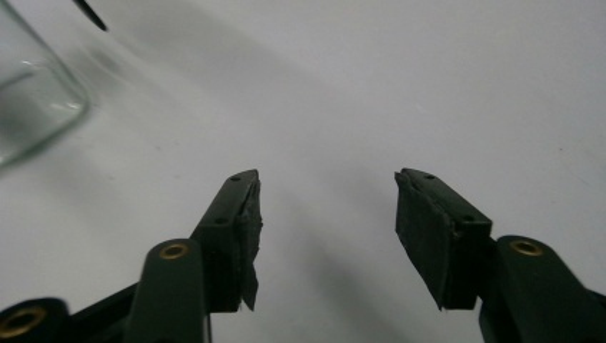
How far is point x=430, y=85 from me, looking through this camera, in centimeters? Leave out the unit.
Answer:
19.0
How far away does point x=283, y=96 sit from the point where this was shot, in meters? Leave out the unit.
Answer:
0.185
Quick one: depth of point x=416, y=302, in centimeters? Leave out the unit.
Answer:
13.1
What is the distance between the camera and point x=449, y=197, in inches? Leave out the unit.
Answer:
3.1
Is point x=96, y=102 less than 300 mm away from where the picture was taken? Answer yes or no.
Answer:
yes
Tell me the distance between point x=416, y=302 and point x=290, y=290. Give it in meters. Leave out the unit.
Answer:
0.054
